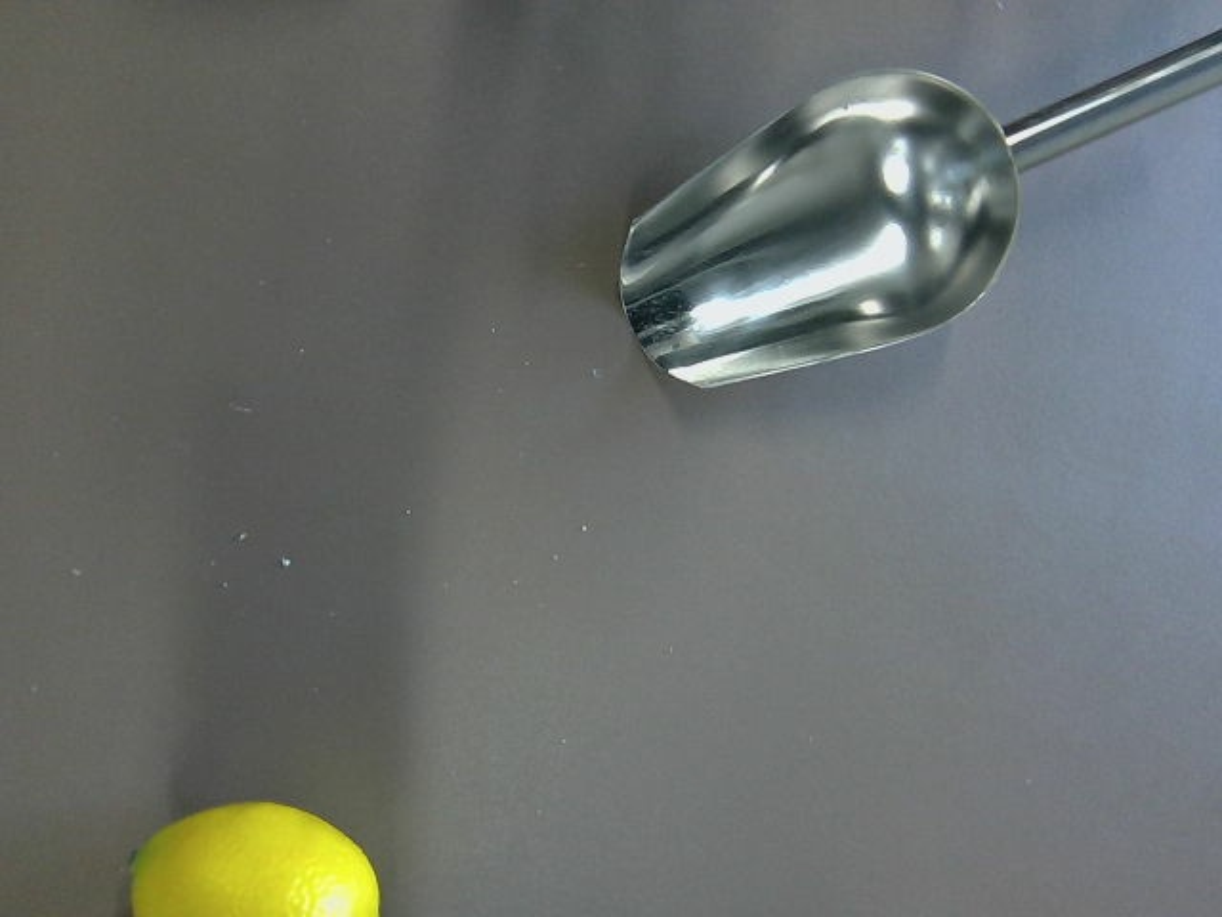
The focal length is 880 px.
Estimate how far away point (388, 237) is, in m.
0.35
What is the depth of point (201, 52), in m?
0.34
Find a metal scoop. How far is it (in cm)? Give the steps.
Pixel: (854, 224)
Edges: (860, 77), (990, 280)
Apparent size = √((990 - 860)² + (280 - 77)²) = 241 px
Physical size ≈ 8.8 cm
Distance = focal length · physical size / apparent size = 880 · 8.8 / 241 = 32.1 cm
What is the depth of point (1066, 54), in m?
0.37
